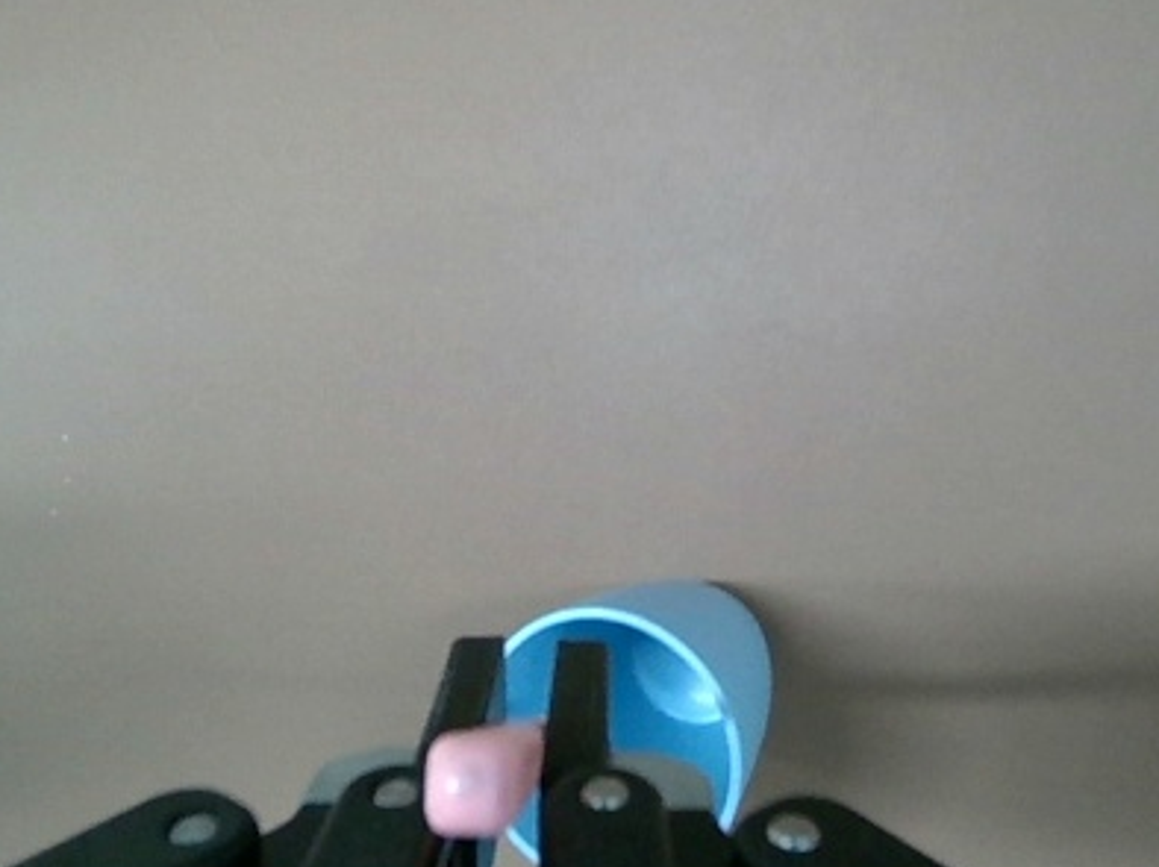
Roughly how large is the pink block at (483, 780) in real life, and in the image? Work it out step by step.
Physical size ≈ 1.2 cm
Edges: (483, 727), (483, 839)
Apparent size = 839 - 727 = 112 px
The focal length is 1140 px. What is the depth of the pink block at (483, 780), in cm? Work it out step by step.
Depth = focal length · physical size / apparent size = 1140 · 1.2 / 112 = 12.2 cm
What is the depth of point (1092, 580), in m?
0.369
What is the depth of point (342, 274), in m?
0.463
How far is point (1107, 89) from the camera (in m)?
0.372
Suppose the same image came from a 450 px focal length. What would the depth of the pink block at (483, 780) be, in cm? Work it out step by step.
Depth = focal length · physical size / apparent size = 450 · 1.2 / 112 = 4.8 cm
